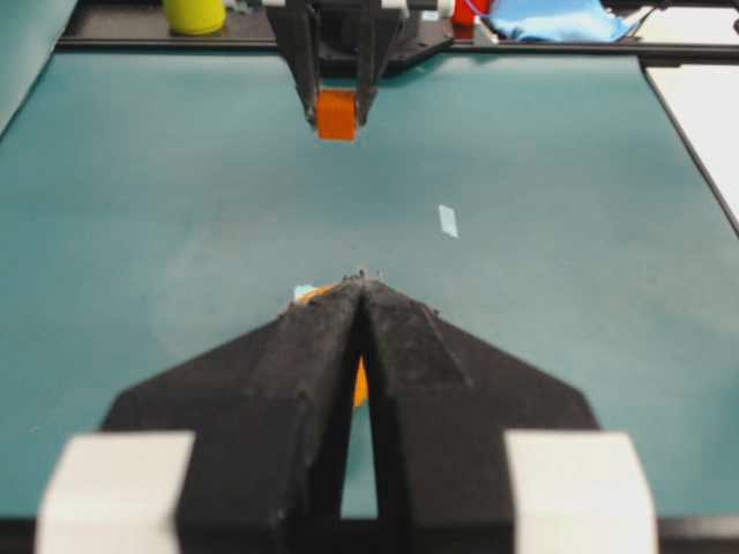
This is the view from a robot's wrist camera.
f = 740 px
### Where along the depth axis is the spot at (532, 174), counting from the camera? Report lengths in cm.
Somewhere near 68.9 centimeters.

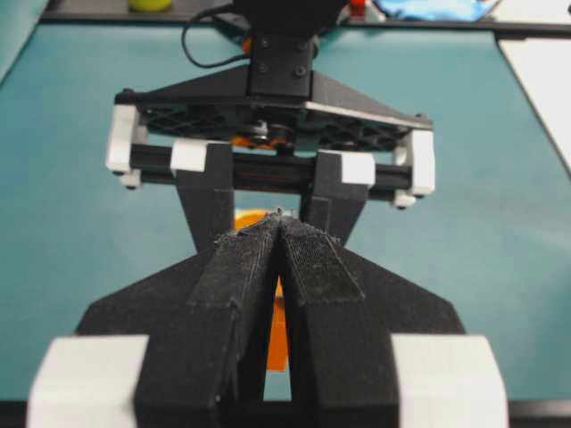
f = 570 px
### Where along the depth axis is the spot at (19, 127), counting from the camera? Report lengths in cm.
Somewhere near 63.1 centimeters.

